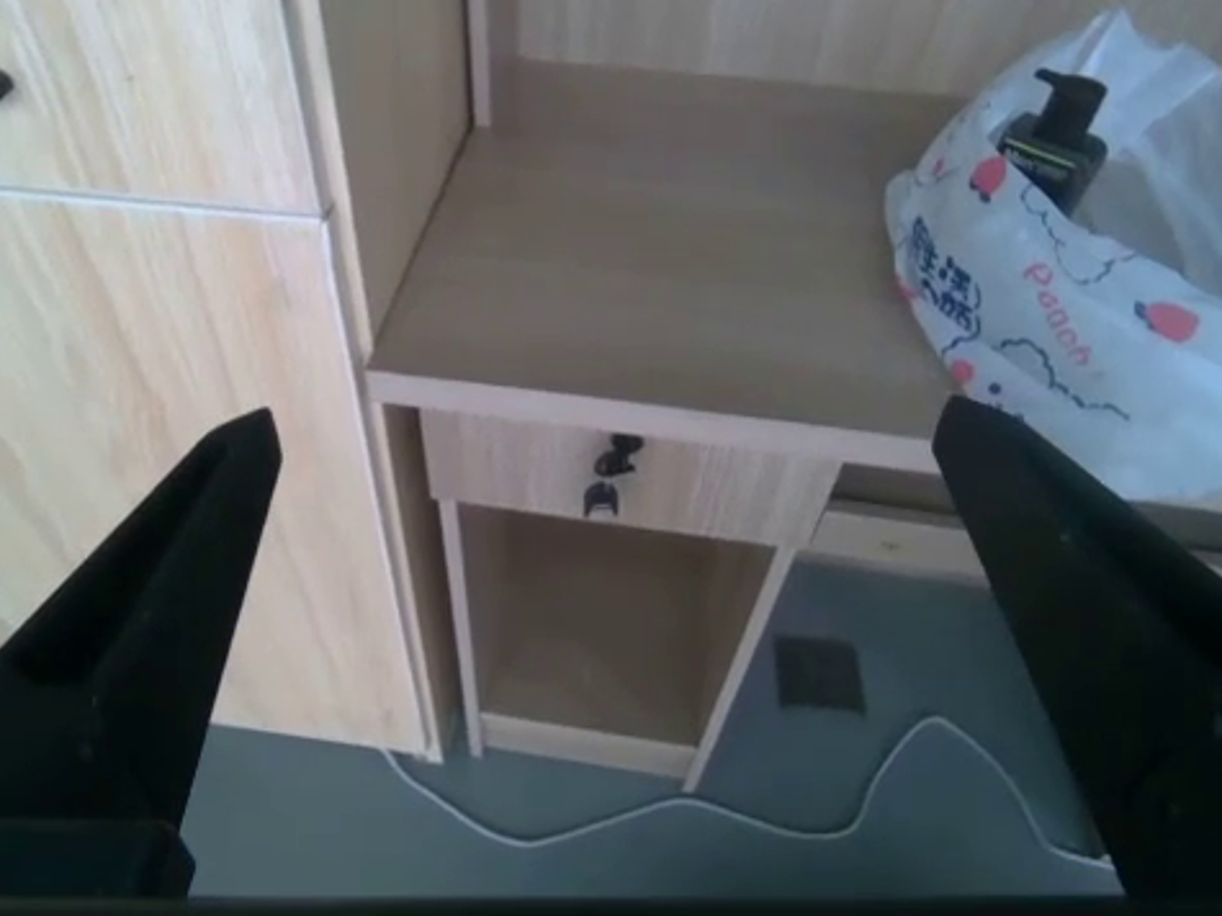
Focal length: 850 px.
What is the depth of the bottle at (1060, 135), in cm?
52.1
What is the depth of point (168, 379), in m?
0.556
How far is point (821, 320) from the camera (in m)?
0.564
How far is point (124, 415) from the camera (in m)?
0.589
